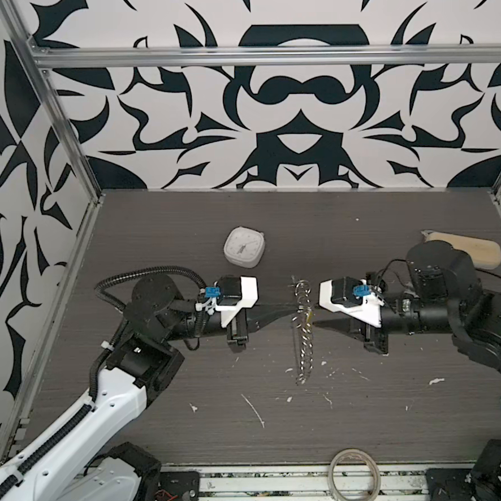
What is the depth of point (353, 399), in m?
0.867
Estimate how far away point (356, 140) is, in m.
1.150
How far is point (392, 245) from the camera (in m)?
0.526
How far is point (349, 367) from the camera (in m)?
0.909
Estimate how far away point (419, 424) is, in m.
0.846
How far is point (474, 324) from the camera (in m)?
0.483
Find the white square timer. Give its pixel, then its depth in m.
(243, 246), 1.064 m
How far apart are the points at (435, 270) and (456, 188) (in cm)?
87.1
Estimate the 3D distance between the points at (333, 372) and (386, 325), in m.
0.387
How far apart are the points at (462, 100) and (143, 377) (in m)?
0.955
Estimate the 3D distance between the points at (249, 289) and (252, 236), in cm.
54.3
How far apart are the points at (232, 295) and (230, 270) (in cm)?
55.5
